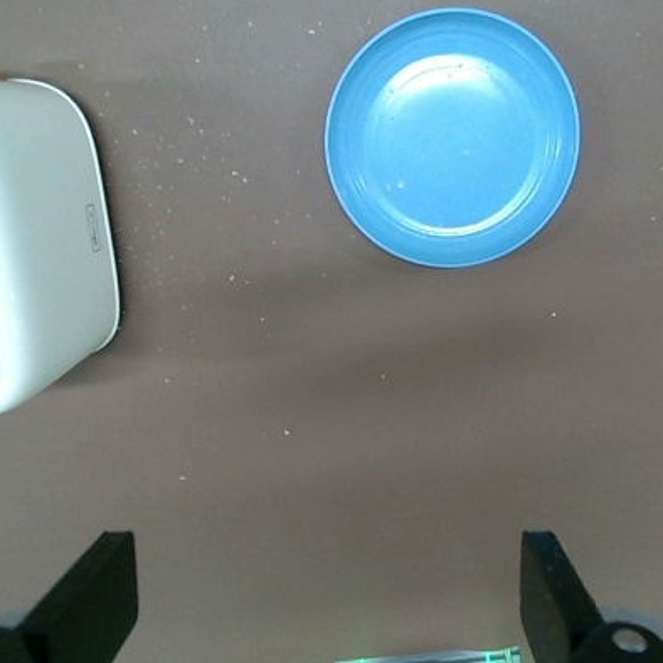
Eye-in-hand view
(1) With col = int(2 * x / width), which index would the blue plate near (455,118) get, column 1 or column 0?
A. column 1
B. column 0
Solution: A
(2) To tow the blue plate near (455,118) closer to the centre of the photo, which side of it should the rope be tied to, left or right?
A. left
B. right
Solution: A
